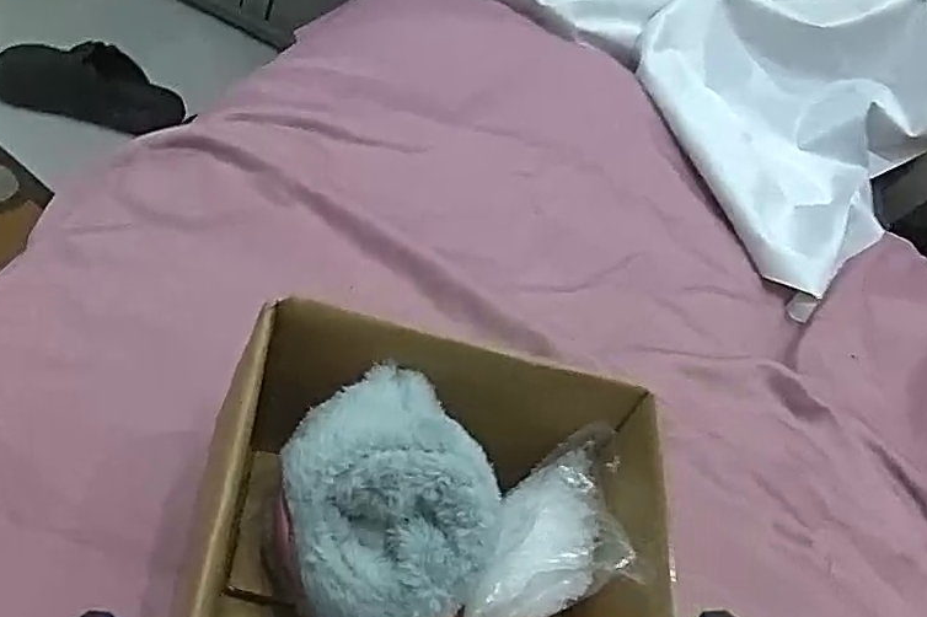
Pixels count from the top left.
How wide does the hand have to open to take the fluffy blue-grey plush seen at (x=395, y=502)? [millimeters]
79 millimeters
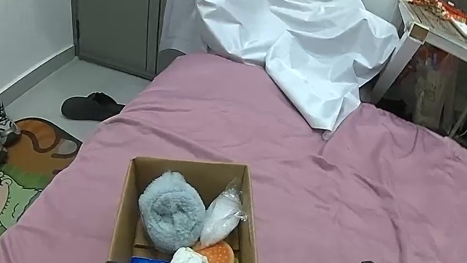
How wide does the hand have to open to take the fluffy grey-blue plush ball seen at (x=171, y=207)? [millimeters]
78 millimeters
